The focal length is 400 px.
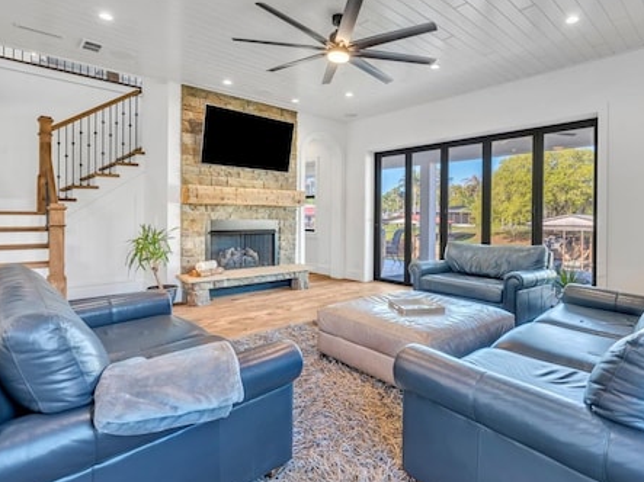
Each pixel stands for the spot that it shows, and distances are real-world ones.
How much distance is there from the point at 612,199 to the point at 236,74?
4.60 metres

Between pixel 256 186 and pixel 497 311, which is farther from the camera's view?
pixel 256 186

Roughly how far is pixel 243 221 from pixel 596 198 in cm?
474

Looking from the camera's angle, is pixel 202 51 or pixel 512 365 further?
pixel 202 51

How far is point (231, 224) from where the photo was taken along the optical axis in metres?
6.16

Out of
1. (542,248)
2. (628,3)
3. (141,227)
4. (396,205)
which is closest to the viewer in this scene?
(628,3)

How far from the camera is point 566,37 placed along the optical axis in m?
3.57

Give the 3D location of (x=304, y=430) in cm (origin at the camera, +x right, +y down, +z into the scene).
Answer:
(-8, 102, 226)

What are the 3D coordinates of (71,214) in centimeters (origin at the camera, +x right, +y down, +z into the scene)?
(-317, -36, 546)

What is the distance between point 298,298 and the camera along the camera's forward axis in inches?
221

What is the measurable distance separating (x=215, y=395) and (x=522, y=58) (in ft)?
14.8

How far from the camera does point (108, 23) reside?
3732mm

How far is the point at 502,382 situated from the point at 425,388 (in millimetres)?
310

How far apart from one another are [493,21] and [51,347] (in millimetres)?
3838

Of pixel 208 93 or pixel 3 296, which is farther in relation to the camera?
pixel 208 93

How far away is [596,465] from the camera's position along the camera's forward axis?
44.6 inches

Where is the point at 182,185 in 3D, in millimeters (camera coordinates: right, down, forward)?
(-1855, -773, 5593)

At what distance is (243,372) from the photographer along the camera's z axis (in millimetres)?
1631

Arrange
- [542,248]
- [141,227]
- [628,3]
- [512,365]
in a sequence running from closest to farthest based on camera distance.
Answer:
[512,365] < [628,3] < [542,248] < [141,227]

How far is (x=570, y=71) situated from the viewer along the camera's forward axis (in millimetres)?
4297

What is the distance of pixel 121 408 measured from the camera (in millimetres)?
1374

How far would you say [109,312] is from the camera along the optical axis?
2751 millimetres

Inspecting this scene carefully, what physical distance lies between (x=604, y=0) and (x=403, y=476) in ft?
12.1
